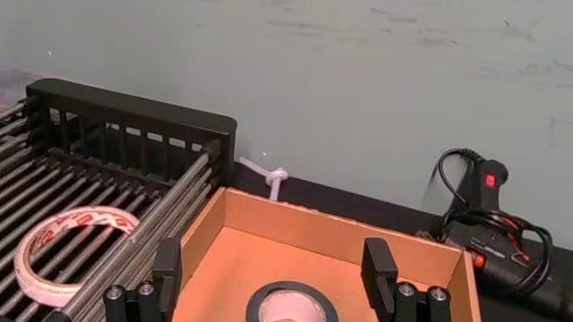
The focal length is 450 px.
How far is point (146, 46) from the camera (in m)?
0.504
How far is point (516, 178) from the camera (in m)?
0.407
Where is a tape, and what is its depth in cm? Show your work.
Position in the image: (279, 301)
Endpoints: (247, 310), (336, 314)
Span in pixels = √((336 − 247)² + (314 − 310)²) = 89 px
True span ≈ 5.9 cm
Depth = focal length × true span ÷ span in pixels = 450 × 5.9 ÷ 89 = 29.8 cm
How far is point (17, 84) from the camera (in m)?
0.541
